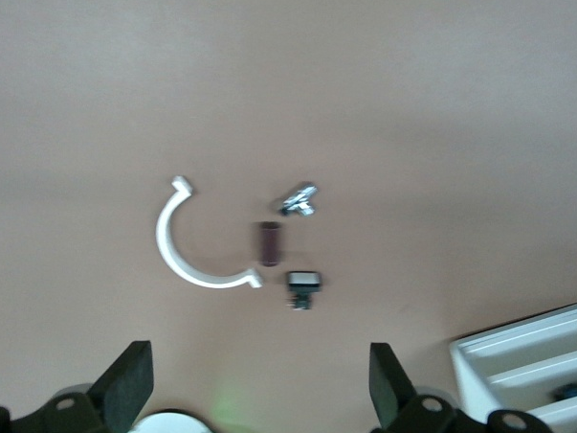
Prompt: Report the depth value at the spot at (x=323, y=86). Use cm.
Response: 48.7

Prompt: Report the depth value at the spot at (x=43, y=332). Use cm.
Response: 60.2

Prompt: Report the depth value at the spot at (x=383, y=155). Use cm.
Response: 52.2

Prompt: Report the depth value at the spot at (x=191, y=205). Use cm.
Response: 53.6

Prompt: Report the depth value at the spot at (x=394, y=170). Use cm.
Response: 53.0

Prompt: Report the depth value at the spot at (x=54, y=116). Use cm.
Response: 48.7

